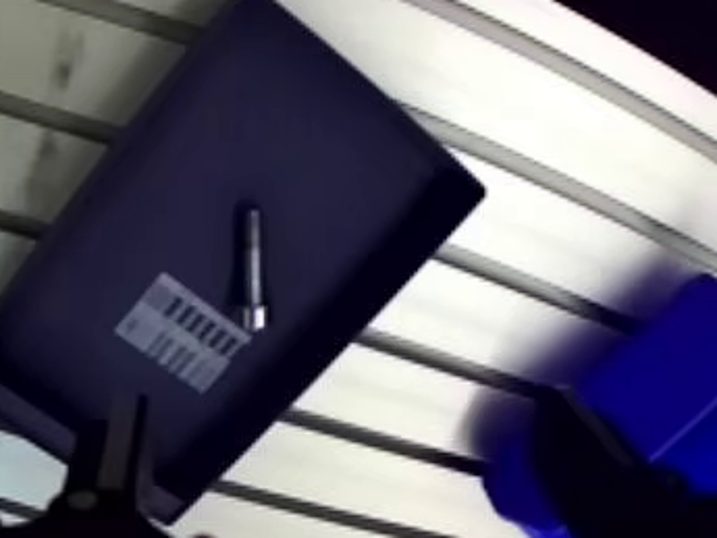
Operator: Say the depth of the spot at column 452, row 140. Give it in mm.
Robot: Roughly 350 millimetres.
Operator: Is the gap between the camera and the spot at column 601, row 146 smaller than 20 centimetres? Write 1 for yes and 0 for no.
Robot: 0
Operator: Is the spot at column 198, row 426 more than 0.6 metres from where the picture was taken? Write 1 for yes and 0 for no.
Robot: 0
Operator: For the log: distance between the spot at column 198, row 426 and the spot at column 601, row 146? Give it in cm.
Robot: Roughly 22.9 centimetres.
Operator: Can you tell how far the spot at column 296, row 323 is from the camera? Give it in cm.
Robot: Roughly 35.1 centimetres.
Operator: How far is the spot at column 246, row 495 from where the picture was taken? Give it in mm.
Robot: Roughly 391 millimetres.
